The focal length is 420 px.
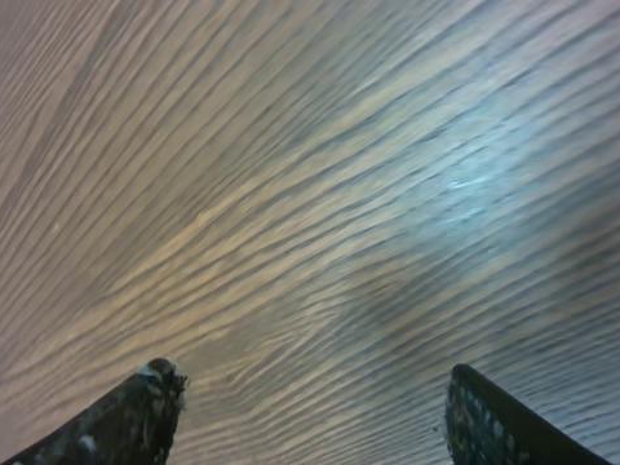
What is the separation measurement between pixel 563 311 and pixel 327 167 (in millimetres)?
99

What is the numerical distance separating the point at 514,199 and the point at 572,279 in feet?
0.103

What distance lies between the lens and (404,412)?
163mm

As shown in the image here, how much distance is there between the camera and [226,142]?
0.192 m

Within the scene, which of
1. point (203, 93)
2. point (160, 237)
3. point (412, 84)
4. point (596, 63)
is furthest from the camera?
point (160, 237)

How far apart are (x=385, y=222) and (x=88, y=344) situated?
7.76 inches

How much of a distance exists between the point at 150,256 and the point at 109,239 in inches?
1.28

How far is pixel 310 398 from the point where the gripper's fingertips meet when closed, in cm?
9.6

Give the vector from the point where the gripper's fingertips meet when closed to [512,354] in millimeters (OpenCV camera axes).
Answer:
(68, 8, 48)

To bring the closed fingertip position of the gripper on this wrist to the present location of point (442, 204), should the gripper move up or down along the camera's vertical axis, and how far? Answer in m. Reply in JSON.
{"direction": "up", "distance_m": 0.044}

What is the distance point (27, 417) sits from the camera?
28.8 centimetres

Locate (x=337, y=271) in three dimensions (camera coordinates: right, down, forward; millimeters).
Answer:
(11, 16, 172)

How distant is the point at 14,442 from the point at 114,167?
0.222 m

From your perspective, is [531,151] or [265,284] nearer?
[531,151]

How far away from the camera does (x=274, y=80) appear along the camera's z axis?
0.178 m

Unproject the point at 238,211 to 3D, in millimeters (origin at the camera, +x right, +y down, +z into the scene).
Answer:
(-33, -10, 192)

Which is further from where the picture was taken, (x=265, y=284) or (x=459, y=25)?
(x=265, y=284)

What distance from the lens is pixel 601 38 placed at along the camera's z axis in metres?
0.124

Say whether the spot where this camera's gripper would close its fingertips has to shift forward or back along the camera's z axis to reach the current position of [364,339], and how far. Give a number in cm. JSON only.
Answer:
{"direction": "forward", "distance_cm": 7.4}

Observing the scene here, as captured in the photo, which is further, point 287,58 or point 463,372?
point 287,58

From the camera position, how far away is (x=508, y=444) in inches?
2.62

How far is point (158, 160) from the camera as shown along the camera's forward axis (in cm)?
21.2

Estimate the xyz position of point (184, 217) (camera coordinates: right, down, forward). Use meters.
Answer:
(-0.062, -0.007, 0.208)

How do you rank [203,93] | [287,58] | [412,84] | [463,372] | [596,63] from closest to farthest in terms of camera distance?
[463,372] → [596,63] → [412,84] → [287,58] → [203,93]

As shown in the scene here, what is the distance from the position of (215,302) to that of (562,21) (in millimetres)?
177

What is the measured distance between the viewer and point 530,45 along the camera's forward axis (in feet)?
0.436

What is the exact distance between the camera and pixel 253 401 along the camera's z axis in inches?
7.77
